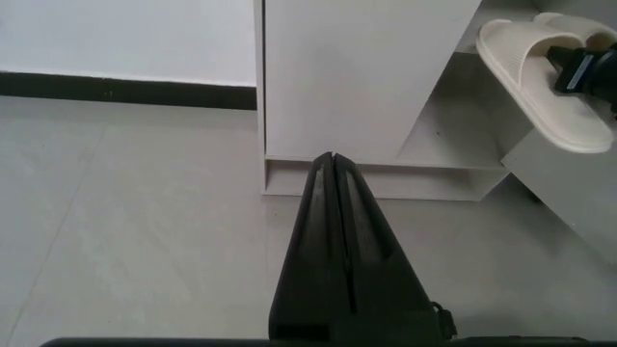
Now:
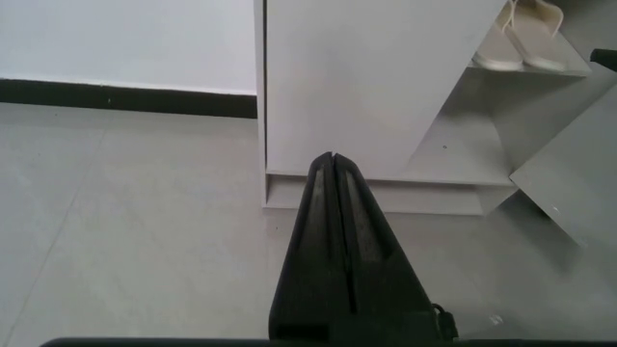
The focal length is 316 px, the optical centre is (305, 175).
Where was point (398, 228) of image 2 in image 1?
[394, 214]
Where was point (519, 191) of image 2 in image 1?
[510, 174]
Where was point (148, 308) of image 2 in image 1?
[153, 292]
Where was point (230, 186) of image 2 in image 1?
[230, 175]
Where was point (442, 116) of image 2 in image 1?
[432, 102]
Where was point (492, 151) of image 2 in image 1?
[483, 137]
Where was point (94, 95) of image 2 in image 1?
[96, 89]
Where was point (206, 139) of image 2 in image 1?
[206, 130]
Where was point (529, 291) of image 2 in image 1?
[521, 271]
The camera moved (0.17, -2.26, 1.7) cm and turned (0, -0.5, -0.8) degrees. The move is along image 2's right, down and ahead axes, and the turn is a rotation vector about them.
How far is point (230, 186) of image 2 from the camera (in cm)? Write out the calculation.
In image 1: (230, 175)
Lens distortion: small
Corrected for the turn = (230, 175) rotated by (0, 0.5, 0.8) degrees = (233, 174)
Disparity in y = 174 - 186 = -12 px
Pixels from centre = 174 - 175 = -1 px
Depth = (focal length * move down - pixels from centre * move ahead) / disparity = (316 * (-2.26) - (-1) * 1.7) / (-12) = (-714.16 - (-1.7)) / (-12) = -712.46 / (-12) = 59.4 cm
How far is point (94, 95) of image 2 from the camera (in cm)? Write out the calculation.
In image 1: (96, 89)
Lens distortion: small
Corrected for the turn = (96, 89) rotated by (0, 0.5, 0.8) degrees = (101, 87)
Disparity in y = 87 - 95 = -8 px, too small to triangulate
Depth by eye ~ 60.9 cm
